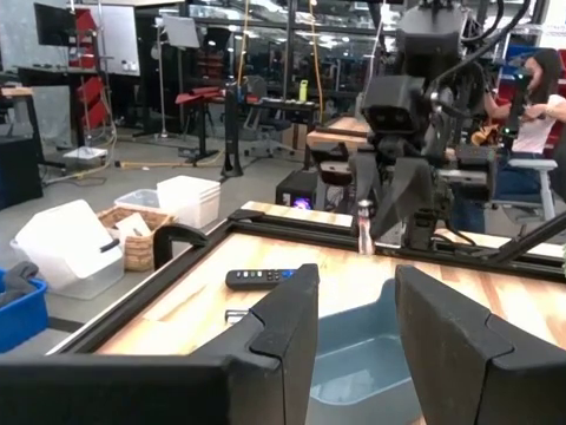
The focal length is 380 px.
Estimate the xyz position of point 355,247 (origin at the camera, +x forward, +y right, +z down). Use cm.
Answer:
(71.0, 13.7, 6.5)

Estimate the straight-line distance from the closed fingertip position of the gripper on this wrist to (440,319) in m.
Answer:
0.039

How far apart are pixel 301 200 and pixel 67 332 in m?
1.291

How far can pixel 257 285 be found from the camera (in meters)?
0.567

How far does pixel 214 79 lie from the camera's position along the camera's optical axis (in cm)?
436.2

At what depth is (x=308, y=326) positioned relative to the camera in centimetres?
8.3

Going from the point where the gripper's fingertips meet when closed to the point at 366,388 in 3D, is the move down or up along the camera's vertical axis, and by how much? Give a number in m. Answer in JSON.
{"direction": "down", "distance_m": 0.165}

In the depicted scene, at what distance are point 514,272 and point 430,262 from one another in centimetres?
14.5

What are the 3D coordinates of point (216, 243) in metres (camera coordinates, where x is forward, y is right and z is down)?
(0.705, -0.118, 0.056)

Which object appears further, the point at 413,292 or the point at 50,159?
the point at 50,159

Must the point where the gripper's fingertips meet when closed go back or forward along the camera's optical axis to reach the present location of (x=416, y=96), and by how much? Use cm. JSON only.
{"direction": "forward", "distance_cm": 21.1}

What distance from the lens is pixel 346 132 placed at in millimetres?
2129

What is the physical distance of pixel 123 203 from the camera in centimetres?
264.1

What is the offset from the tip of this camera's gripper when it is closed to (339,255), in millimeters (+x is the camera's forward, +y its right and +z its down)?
(585, 82, 58)

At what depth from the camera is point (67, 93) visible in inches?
156.93

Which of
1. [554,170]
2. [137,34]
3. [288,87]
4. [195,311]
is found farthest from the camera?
[137,34]

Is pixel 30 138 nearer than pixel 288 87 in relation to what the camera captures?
Yes

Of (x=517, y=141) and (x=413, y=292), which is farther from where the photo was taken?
(x=517, y=141)

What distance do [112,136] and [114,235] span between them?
8.457ft

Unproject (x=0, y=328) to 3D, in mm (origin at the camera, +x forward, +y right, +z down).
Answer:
(1582, -1084, 449)

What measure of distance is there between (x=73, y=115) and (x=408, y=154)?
4401 mm

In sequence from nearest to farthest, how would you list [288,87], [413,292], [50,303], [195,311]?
[413,292]
[195,311]
[50,303]
[288,87]

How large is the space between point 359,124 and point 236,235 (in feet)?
5.740

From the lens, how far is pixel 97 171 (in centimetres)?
391.6

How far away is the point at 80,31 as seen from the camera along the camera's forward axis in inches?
151.49

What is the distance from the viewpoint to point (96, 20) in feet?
12.982

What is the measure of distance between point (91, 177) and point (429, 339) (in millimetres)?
4127
